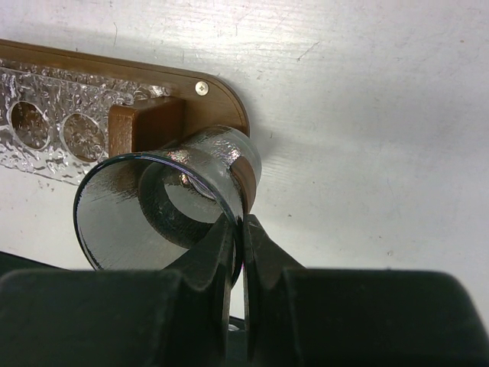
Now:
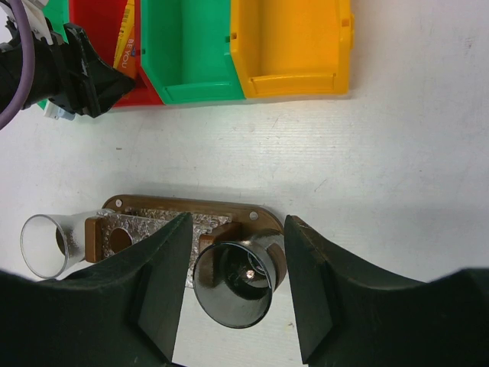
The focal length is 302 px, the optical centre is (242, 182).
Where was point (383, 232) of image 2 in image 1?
[382, 129]
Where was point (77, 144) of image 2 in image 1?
out of view
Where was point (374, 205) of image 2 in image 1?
[380, 89]
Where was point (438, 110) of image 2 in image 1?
out of view
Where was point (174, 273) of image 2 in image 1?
on the gripper
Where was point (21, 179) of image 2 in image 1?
out of view
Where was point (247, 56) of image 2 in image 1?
out of view
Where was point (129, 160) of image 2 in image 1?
out of view
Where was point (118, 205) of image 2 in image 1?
out of view
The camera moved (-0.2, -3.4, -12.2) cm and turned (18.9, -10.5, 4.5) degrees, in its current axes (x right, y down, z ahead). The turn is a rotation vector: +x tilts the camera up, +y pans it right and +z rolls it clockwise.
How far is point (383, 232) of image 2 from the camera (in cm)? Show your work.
Same point in image 1: (382, 129)
Lens distortion: small
Corrected for the turn = (382, 129) rotated by (-18.9, 10.5, -4.5) degrees = (454, 215)
Parallax in x = 454 - 383 = 71 px
Pixels from centre = 454 - 242 = 212 px
Depth = (focal length * move right - pixels from centre * move ahead) / parallax = (302 * (-0.2) - 212 * (-12.2)) / 71 = (-60.4 - (-2586.4)) / 71 = 2526 / 71 = 35.6 cm
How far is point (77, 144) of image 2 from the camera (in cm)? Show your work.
Same point in image 1: out of view, so can't triangulate
Depth ≈ 52.6 cm
